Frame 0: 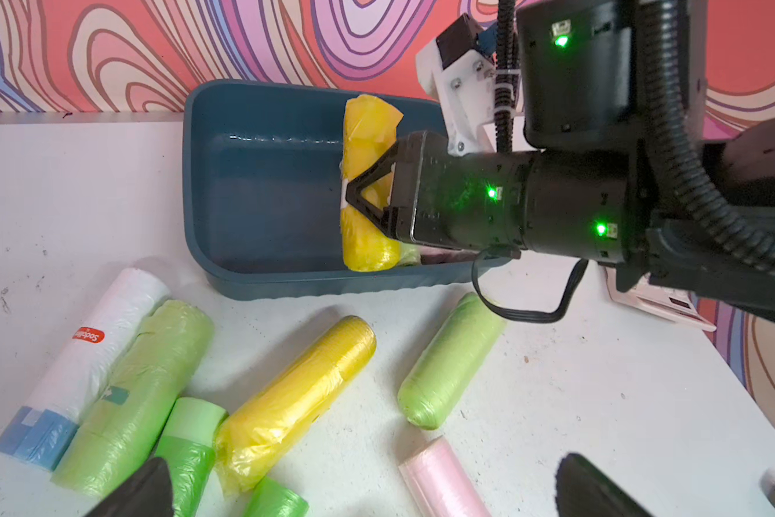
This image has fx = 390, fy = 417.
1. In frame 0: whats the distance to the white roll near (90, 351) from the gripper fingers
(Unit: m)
0.283
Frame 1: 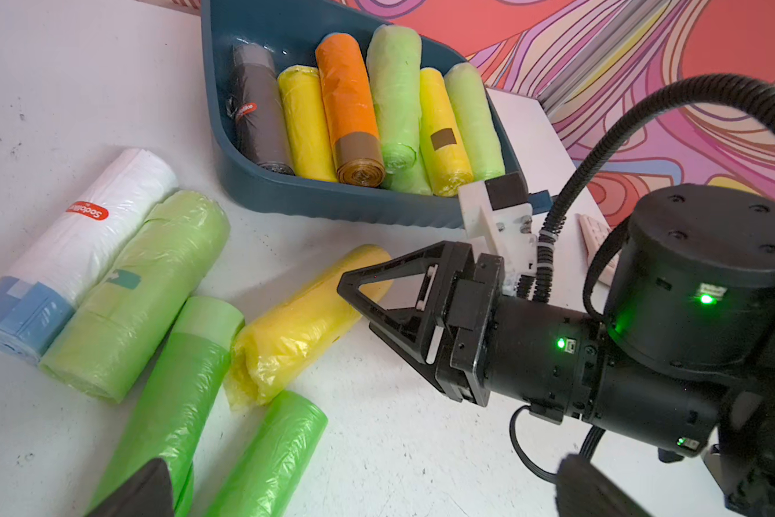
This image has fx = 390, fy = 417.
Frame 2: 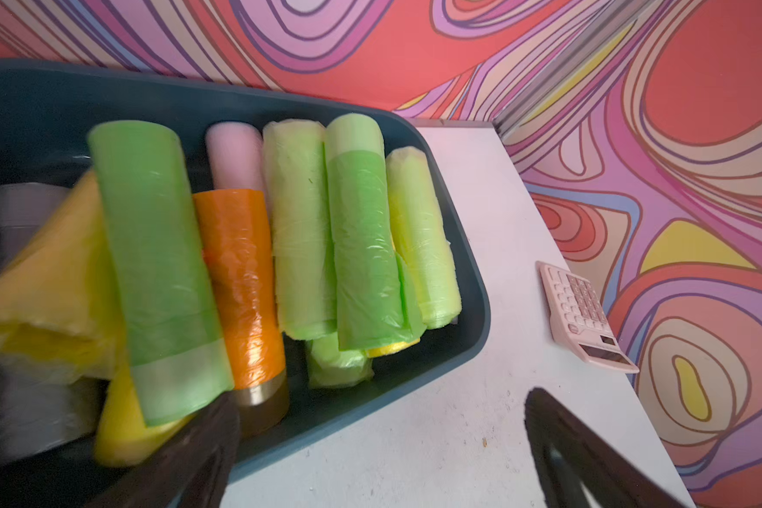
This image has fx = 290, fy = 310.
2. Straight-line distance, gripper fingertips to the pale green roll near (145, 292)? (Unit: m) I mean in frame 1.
0.197
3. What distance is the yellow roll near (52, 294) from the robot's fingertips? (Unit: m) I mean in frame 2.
0.159
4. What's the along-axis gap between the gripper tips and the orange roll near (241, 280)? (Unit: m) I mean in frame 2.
0.094
